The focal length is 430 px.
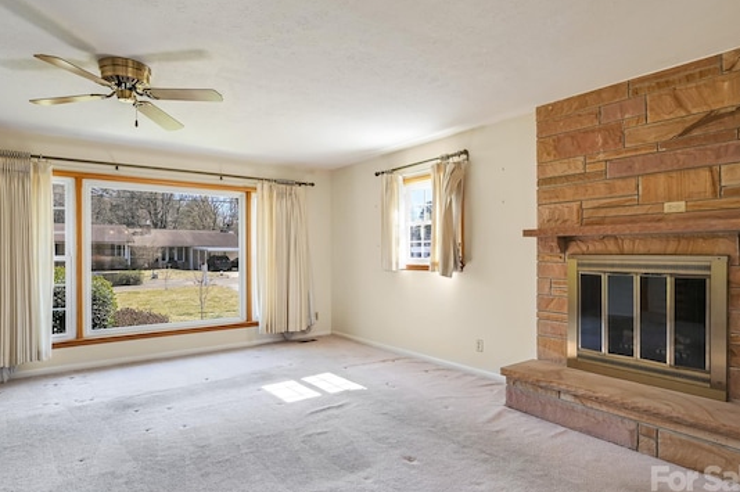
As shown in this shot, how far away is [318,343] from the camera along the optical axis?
579 centimetres

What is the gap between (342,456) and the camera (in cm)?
262

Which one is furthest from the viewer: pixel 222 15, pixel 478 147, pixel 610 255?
pixel 478 147

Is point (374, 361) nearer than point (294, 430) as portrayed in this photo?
No

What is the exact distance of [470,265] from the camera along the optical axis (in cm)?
440

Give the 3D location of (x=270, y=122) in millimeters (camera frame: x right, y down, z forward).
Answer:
(-926, -1145, 4018)

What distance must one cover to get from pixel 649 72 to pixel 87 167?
5.19 m

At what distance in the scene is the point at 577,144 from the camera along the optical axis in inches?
139

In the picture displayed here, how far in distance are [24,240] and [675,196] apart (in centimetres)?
552

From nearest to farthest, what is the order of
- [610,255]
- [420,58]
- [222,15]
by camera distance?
[222,15] < [420,58] < [610,255]

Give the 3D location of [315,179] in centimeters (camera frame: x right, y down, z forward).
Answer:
(-81, -97, 632)

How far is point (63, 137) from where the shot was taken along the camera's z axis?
174 inches

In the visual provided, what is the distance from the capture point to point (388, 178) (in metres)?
5.27

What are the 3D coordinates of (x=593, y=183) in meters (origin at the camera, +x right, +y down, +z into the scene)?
(1.71, -0.48, 3.43)

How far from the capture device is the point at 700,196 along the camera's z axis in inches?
114

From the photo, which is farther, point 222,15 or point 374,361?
point 374,361

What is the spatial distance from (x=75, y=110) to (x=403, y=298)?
148 inches

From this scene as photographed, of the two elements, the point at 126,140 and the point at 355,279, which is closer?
the point at 126,140

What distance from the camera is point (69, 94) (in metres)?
3.28

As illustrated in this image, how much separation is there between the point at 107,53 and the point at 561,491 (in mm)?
3524

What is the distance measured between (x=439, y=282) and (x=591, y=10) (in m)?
2.98

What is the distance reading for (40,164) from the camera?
423 cm

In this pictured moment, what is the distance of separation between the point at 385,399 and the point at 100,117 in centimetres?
348
